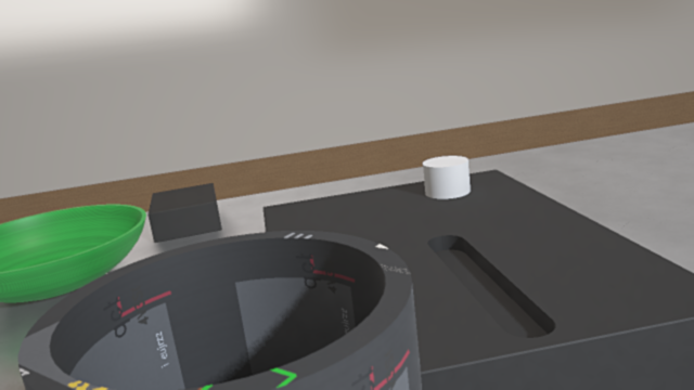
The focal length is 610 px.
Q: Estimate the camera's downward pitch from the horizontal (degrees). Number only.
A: 16
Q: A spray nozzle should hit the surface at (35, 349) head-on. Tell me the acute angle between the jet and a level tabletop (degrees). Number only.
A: 90
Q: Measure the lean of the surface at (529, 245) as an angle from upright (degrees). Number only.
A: 90
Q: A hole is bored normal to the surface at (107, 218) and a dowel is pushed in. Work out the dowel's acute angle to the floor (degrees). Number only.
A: 31
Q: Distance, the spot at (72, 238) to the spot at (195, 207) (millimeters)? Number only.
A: 102
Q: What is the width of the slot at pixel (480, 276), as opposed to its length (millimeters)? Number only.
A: 18
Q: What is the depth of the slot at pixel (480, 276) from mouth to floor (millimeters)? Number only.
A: 8
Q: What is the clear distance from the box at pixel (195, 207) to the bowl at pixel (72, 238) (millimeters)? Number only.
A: 14
